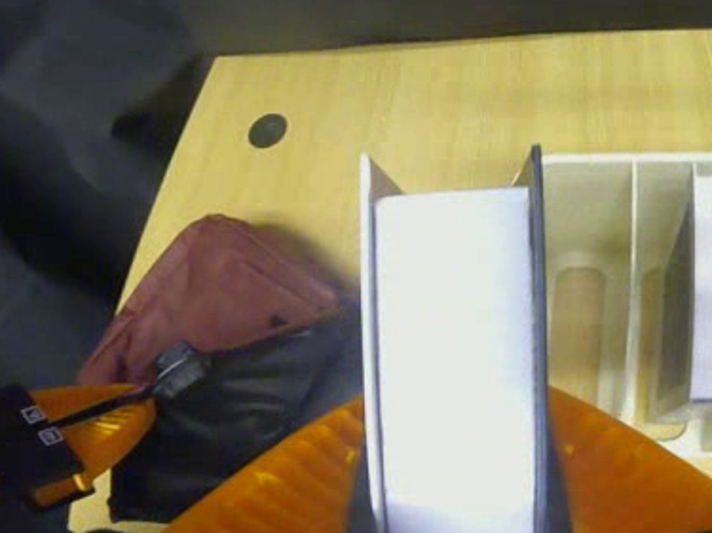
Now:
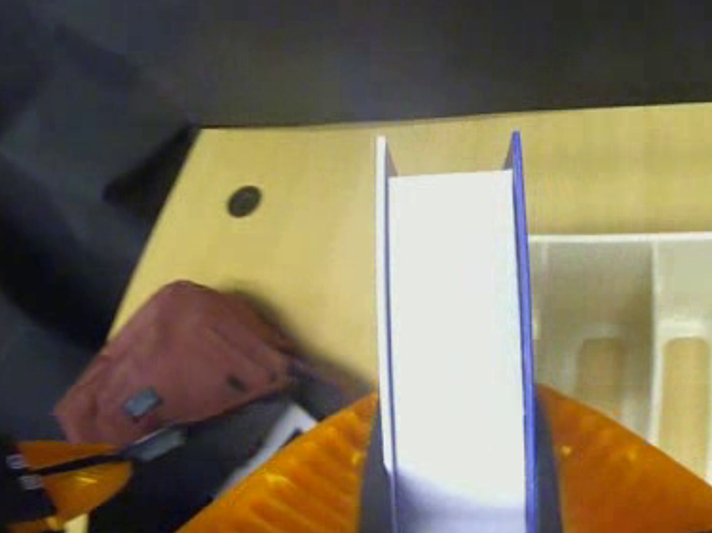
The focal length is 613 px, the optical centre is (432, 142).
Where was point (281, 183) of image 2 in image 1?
[308, 110]
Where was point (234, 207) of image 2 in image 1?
[257, 137]
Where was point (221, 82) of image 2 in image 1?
[246, 2]
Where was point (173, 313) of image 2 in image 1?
[203, 251]
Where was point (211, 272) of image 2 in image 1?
[238, 205]
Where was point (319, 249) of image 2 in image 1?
[350, 168]
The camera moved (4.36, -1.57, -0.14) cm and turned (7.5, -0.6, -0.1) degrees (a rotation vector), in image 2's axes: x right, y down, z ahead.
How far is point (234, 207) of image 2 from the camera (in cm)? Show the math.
Match in image 1: (257, 137)
Lens distortion: too large to triangulate
Depth by eye ≈ 77.1 cm
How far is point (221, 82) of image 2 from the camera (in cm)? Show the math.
Match in image 1: (246, 2)
Lens distortion: too large to triangulate
Depth by eye ≈ 68.6 cm
